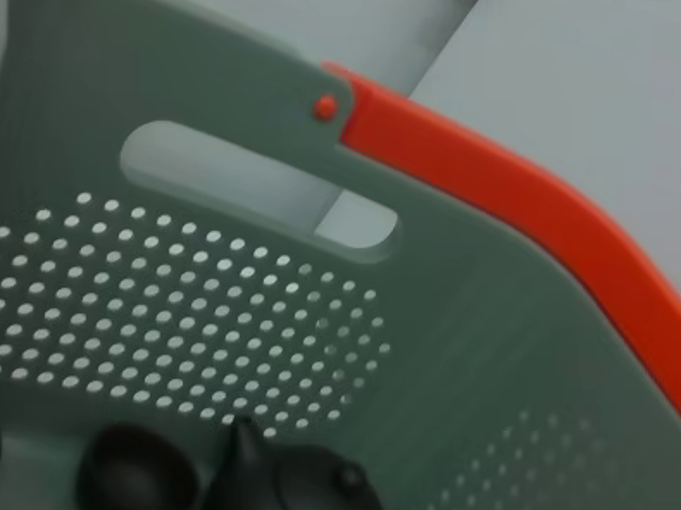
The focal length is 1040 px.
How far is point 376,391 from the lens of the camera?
1.478ft

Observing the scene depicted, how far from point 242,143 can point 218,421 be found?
0.478 feet

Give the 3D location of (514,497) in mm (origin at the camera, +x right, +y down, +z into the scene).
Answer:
(68, 95, 406)

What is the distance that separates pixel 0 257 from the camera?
1.187 feet

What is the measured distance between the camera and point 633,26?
1.713 ft

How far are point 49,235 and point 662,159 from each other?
279 mm

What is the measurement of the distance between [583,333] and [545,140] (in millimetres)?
180

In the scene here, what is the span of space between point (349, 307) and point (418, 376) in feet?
0.155

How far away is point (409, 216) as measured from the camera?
38.9 centimetres

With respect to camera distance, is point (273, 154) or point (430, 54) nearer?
point (273, 154)

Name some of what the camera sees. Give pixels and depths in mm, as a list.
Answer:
- small dark cup (133, 481): 408 mm

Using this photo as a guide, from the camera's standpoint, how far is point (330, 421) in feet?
1.493

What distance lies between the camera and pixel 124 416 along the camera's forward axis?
0.429 meters

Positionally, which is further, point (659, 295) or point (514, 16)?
point (514, 16)

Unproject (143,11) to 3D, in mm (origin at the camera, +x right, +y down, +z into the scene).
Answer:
(-58, -71, 310)

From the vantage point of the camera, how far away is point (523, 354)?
41.0cm

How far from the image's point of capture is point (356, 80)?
0.361 meters

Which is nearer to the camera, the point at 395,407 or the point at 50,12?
the point at 50,12
